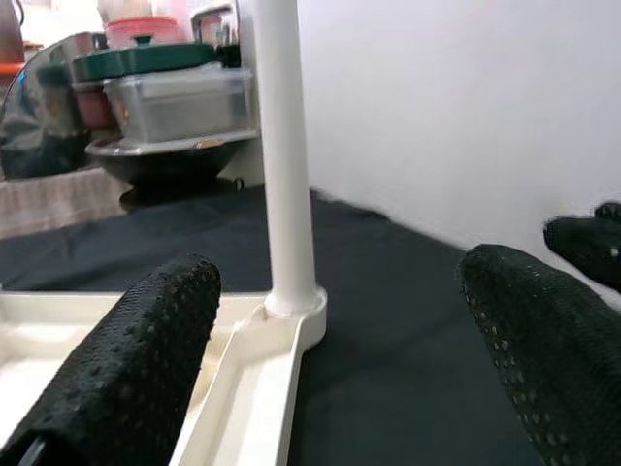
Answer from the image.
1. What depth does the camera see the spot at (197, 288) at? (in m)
0.086 m.
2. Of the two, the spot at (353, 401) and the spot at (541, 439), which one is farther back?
The spot at (353, 401).
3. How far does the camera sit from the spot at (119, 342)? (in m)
0.062 m.
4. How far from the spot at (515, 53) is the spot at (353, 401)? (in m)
0.406 m.
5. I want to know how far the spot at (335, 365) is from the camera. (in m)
0.302 m.
